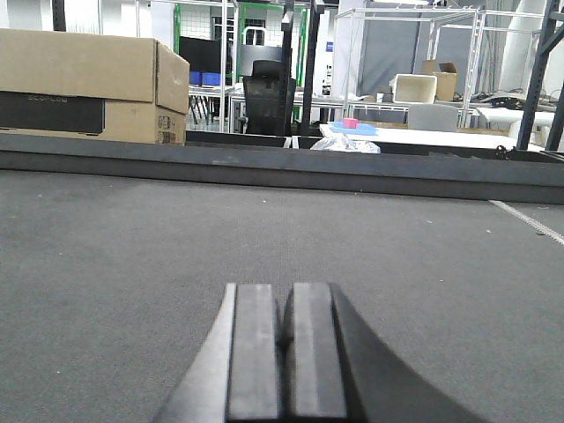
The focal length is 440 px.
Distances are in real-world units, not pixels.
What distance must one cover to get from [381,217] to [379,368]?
2.327ft

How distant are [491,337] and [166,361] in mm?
305

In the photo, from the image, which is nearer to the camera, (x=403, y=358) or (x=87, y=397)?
(x=87, y=397)

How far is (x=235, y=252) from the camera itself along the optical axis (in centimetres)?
59.3

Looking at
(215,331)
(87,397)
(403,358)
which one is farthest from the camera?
(403,358)

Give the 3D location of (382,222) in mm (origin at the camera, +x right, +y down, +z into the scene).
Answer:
(174, 44, 748)

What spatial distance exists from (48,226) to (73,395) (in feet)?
1.295

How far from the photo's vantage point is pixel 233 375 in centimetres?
8.3

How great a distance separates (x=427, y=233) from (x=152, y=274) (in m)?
0.435

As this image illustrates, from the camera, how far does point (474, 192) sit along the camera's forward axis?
38.09 inches

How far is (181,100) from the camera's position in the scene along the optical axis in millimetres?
1079

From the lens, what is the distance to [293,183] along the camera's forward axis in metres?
0.951

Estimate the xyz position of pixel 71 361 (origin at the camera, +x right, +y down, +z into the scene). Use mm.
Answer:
(-171, 135, 358)

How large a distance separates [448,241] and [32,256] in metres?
0.588

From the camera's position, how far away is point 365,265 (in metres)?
0.576

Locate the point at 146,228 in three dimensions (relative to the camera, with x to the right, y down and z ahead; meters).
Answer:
(-0.204, 0.048, 0.659)

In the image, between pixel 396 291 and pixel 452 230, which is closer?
pixel 396 291

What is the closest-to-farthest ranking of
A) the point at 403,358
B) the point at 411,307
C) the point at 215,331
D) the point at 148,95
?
the point at 215,331 → the point at 403,358 → the point at 411,307 → the point at 148,95

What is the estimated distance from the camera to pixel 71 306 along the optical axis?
441mm

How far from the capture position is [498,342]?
0.421m

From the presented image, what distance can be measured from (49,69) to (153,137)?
0.245 metres

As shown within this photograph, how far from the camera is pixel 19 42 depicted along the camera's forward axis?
89.0cm

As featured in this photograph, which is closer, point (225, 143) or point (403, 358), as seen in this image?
point (403, 358)
